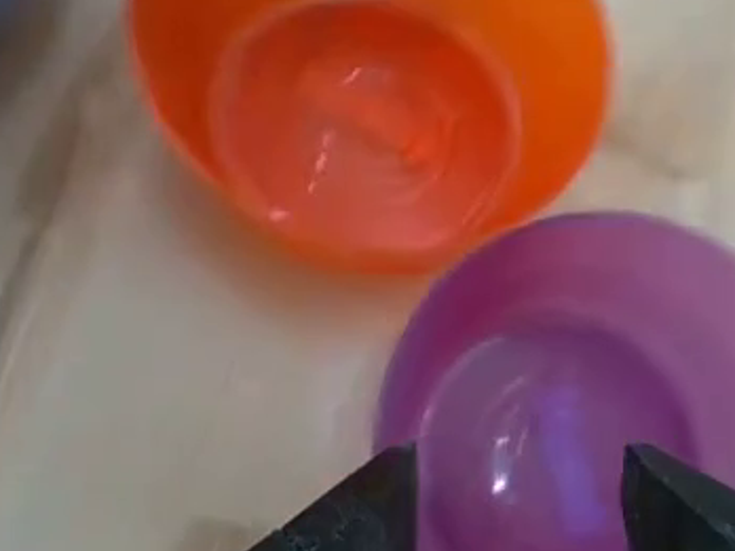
- Operator check: the purple bowl at column 626, row 423 left or right of TCP?
- Right
- Moving forward 6 in along where it's aimed, does the hand stay short of the purple bowl at column 626, row 423?
- No
